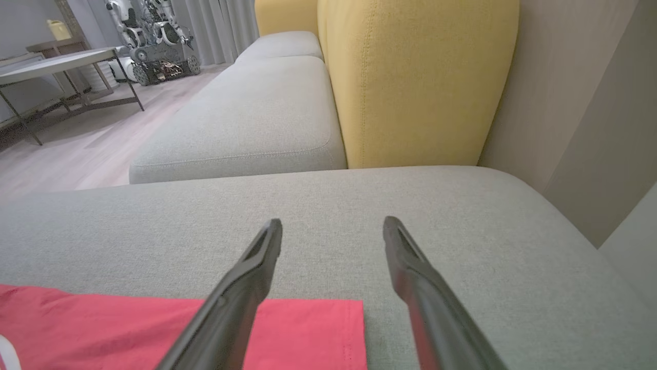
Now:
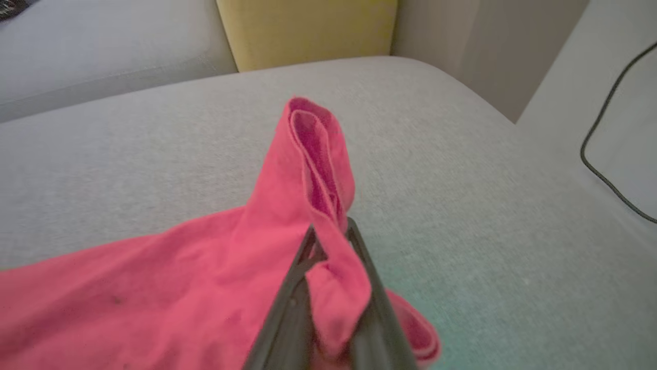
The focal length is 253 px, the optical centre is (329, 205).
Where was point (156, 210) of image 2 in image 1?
[306, 280]
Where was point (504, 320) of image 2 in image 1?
out of view
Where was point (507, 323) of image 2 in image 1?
out of view
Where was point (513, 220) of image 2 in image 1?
[579, 350]
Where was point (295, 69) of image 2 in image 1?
[400, 175]
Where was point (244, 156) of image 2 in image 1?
[363, 250]
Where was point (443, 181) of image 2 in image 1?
[520, 302]
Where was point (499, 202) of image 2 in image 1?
[570, 331]
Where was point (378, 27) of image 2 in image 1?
[472, 137]
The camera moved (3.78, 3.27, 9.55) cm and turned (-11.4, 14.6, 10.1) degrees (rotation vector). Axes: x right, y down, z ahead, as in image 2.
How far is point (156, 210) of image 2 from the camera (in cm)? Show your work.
Same point in image 1: (306, 280)
Lens distortion: small
Corrected for the turn = (306, 280) rotated by (11.4, -14.6, -10.1) degrees = (250, 239)
Shift in x = 250 − 156 = 94 px
Pixels from centre = 250 − 329 = -79 px
Depth = (focal length × move right − pixels from centre × move ahead) / shift = (253 × 3.78 − (-79) × 9.55) / 94 = (956.34 − (-754.45)) / 94 = 1710.79 / 94 = 18.2 cm
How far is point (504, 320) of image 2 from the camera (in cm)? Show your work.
Same point in image 1: out of view, so can't triangulate
Estimated depth ≈ 14.6 cm
